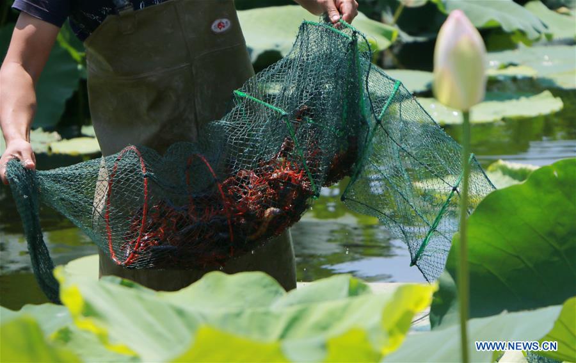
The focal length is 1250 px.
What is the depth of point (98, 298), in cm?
179.8
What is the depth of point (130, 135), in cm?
293.8
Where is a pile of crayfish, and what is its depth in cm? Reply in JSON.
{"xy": [218, 217], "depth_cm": 271.4}
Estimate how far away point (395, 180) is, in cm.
294.6
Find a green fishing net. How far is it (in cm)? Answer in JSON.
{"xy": [265, 167], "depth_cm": 277.7}
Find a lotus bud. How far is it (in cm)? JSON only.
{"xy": [459, 64], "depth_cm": 165.4}
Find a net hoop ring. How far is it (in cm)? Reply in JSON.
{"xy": [144, 207], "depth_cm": 270.7}
